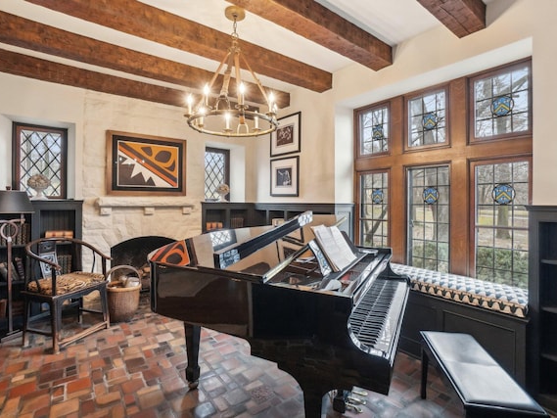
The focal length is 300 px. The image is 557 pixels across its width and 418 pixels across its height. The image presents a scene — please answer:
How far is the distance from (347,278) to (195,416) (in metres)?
1.33

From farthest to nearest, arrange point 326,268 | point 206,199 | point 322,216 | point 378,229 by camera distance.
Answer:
point 206,199 → point 378,229 → point 322,216 → point 326,268

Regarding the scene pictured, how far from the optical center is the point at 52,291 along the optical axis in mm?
2738

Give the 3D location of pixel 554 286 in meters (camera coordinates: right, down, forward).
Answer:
(1.94, 0.54, 2.05)

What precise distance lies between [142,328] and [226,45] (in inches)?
119

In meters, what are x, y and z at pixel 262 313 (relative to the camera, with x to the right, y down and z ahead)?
(-0.08, 0.52, 1.48)

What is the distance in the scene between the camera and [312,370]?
53.3 inches

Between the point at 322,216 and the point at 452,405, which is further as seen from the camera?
the point at 322,216

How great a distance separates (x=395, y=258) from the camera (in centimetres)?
330

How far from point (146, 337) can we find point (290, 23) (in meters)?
3.18

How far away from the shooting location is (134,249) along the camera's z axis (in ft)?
14.7

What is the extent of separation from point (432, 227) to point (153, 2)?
3222mm

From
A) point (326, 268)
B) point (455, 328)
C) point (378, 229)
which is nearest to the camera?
point (326, 268)

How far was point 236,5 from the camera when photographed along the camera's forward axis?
2083 mm

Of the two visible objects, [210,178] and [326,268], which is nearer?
[326,268]

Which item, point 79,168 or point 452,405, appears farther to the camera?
point 79,168

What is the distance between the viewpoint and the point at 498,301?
2.14m

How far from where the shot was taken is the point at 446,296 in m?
2.40

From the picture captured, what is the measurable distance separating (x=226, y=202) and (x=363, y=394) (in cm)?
338

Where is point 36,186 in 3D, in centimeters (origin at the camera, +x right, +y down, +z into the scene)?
(-272, -25, 337)

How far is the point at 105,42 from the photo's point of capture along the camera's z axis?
291 cm

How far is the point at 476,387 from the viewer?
4.73 ft

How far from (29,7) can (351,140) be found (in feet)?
10.9
